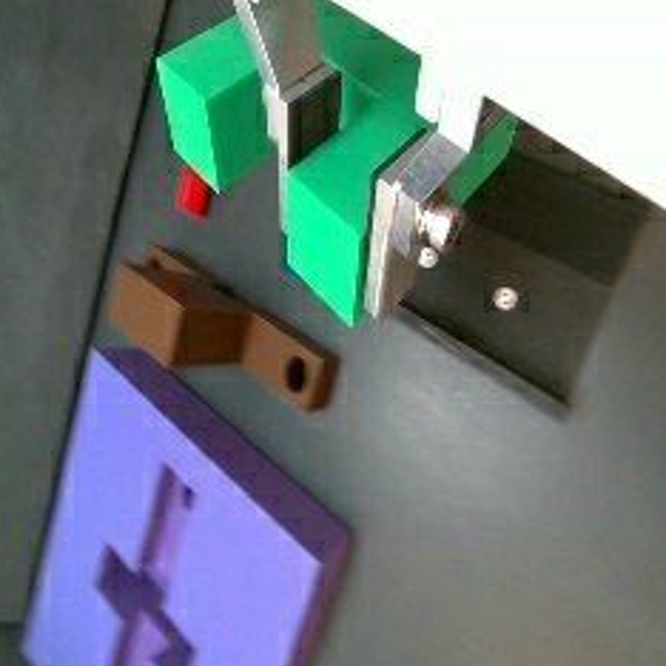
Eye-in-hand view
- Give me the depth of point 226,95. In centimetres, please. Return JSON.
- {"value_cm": 15.8}
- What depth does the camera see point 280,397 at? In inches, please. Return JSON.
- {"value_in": 13.5}
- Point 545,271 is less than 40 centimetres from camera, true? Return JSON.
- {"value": true}
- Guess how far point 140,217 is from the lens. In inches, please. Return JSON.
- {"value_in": 16.1}
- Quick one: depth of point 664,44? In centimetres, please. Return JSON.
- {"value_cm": 5.9}
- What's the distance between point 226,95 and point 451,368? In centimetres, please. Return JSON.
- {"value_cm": 19.1}
